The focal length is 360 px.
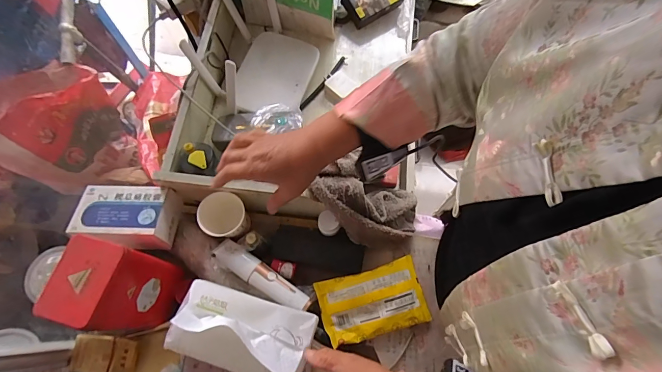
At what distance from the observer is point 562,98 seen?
22.9 centimetres

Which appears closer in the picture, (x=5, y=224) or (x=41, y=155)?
(x=41, y=155)

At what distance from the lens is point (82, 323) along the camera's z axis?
16.05 inches

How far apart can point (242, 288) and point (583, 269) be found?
47.7 cm

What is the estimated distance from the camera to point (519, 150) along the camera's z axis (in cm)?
25.9

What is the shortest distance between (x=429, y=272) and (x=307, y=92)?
0.405 meters

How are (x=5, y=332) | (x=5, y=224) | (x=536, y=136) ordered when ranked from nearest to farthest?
1. (x=536, y=136)
2. (x=5, y=332)
3. (x=5, y=224)

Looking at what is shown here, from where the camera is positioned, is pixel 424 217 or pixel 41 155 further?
pixel 41 155

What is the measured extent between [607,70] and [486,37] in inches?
6.46

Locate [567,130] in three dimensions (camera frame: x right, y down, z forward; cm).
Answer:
(15.2, -3.6, 22.4)

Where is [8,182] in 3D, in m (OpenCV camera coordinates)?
(-1.026, -0.012, 1.165)

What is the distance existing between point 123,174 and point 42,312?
668 millimetres

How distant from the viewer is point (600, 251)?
20.6 cm

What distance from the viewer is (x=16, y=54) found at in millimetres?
938

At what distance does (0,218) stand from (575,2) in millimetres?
1621

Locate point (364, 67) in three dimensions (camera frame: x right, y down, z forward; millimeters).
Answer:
(69, -244, 736)

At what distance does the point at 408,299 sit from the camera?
0.570 meters

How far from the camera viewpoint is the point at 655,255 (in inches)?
7.09

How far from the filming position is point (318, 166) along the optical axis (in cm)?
44.5

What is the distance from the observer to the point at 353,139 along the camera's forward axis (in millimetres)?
434

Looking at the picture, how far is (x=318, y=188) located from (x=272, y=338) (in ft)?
0.718

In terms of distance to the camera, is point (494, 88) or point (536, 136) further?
point (494, 88)

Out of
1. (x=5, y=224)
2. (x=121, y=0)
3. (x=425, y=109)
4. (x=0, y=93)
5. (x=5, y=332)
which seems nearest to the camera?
(x=425, y=109)
